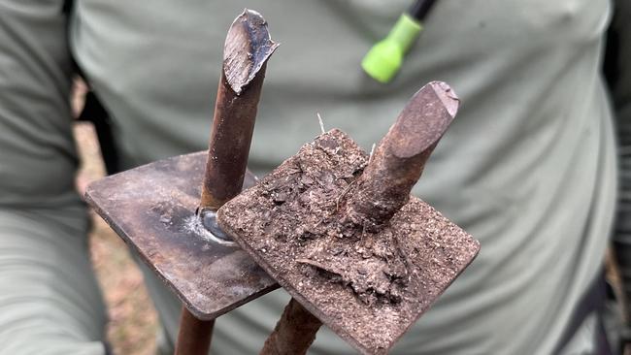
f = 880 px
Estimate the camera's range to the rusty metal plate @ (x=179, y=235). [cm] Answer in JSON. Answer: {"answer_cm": 31.5}
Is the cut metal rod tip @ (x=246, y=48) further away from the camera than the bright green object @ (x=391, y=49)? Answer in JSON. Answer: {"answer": false}
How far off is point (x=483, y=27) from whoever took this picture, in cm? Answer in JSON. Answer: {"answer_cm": 44.0}
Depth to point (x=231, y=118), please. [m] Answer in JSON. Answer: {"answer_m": 0.295}
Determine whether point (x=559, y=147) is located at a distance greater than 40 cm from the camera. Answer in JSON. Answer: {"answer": true}
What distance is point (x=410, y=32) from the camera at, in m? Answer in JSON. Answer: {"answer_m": 0.432}
